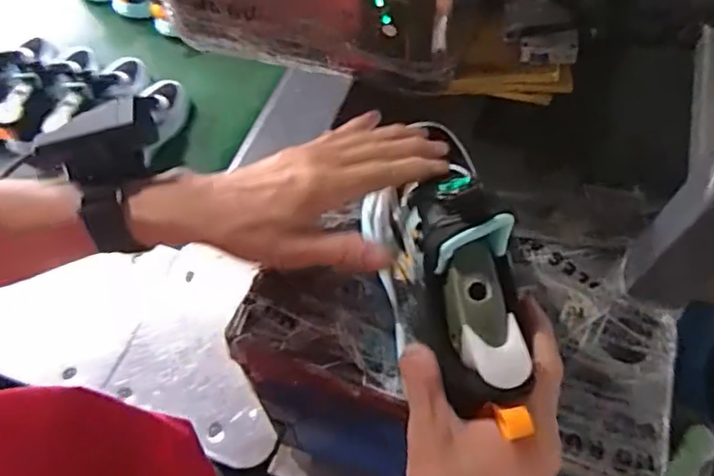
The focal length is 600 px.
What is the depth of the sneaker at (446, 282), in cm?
36.8
